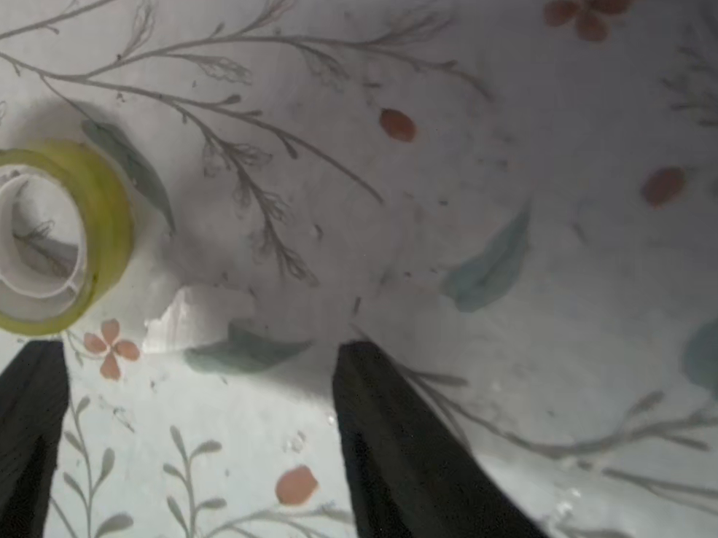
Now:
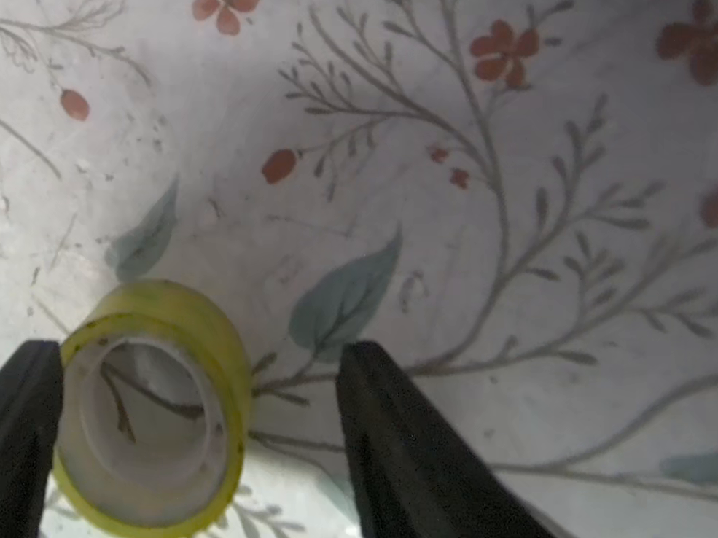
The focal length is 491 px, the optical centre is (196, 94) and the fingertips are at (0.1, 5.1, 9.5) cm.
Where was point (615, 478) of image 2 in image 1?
out of view
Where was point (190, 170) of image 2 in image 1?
[546, 192]
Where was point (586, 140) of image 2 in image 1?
out of view
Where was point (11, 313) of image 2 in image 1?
[328, 344]
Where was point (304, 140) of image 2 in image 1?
[696, 156]
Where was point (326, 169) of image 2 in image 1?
out of view
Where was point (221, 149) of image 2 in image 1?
[585, 169]
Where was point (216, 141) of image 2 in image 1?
[579, 160]
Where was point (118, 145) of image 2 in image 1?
[453, 167]
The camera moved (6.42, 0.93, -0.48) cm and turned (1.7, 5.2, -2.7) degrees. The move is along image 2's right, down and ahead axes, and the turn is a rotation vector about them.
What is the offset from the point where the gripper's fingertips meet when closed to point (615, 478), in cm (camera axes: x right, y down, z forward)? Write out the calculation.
In image 1: out of view, so can't triangulate
Depth ≈ 9.7 cm
Right of the camera ≈ 8.3 cm
Down from the camera ≈ 7.1 cm
Offset = (right, down, depth) - fingertips = (8.3, 7.1, 9.7) - (0.1, 5.1, 9.5) = (8.2, 2.0, 0.2) cm
If I closed now, would that point be between the fingertips? no
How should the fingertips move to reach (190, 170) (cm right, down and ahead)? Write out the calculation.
In image 1: (546, 192)
Lens distortion: small
Without the rotation = (546, 192) rotated by (-1.7, -5.2, 2.7) degrees = (480, 216)
Shift in x = 480 - 190 = 290 px
Pixels from centre = 480 - 196 = 284 px
Depth = (focal length · move right - pixels from centre · move ahead) / shift = (491 · 6.42 - 284 · (-0.48)) / 290 = (3152.22 - (-136.32)) / 290 = 3288.54 / 290 = 11.3 cm
Right of the camera ≈ -0.1 cm
Down from the camera ≈ 1.6 cm
Offset = (right, down, depth) - fingertips = (-0.1, 1.6, 11.3) - (0.1, 5.1, 9.5) = (-0.2, -3.5, 1.8) cm
If I closed now, would that point be between the fingertips? no
